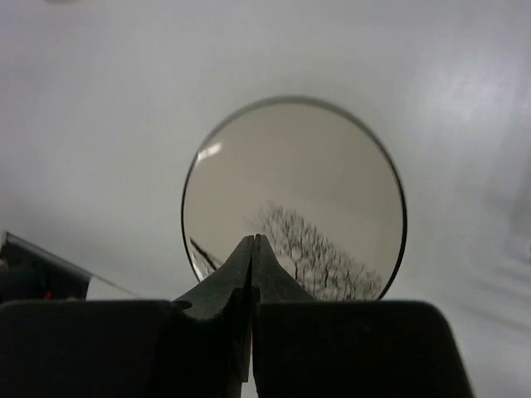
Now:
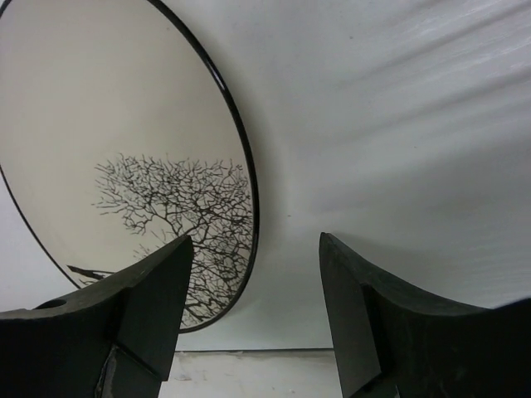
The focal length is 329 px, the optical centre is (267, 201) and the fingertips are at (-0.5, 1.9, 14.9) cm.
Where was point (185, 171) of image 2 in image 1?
[334, 251]
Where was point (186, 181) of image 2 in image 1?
[330, 256]
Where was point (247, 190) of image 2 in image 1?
[375, 293]
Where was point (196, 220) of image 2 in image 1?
[318, 279]
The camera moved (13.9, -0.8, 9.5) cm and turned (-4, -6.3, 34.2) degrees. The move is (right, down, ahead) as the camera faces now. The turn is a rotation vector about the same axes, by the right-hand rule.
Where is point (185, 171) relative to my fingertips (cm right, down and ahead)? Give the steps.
In image 1: (334, 251)
Lens distortion: small
With the camera's turn undone = (334, 251) rotated by (4, 6.3, -34.2) degrees = (381, 172)
Shift in x = 381 - 185 = 196 px
Pixels from centre = 381 - 267 = 114 px
Depth = (focal length * move right - pixels from centre * move ahead) / shift = (329 * 13.9 - 114 * 9.5) / 196 = (4573.1 - 1083) / 196 = 3490.1 / 196 = 17.8 cm
Right of the camera = (x - centre x) * depth / focal length = (185 - 267) * 17.8 / 329 = -4.4 cm
Down from the camera = (y - centre y) * depth / focal length = (171 - 201) * 17.8 / 329 = -1.6 cm
From the fingertips = (right, down, depth) - fingertips = (-4.4, -1.6, 17.8) - (-0.5, 1.9, 14.9) = (-3.9, -3.5, 2.9) cm
If I closed now, would that point be between the fingertips? no
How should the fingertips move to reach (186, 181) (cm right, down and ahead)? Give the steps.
In image 1: (330, 256)
Lens distortion: small
With the camera's turn undone = (330, 256) rotated by (4, 6.3, -34.2) degrees = (380, 179)
Shift in x = 380 - 186 = 194 px
Pixels from centre = 380 - 267 = 113 px
Depth = (focal length * move right - pixels from centre * move ahead) / shift = (329 * 13.9 - 113 * 9.5) / 194 = (4573.1 - 1073.5) / 194 = 3499.6 / 194 = 18.0 cm
Right of the camera = (x - centre x) * depth / focal length = (186 - 267) * 18.0 / 329 = -4.4 cm
Down from the camera = (y - centre y) * depth / focal length = (181 - 201) * 18.0 / 329 = -1.1 cm
From the fingertips = (right, down, depth) - fingertips = (-4.4, -1.1, 18.0) - (-0.5, 1.9, 14.9) = (-3.9, -3.0, 3.1) cm
If I closed now, would that point be between the fingertips? no
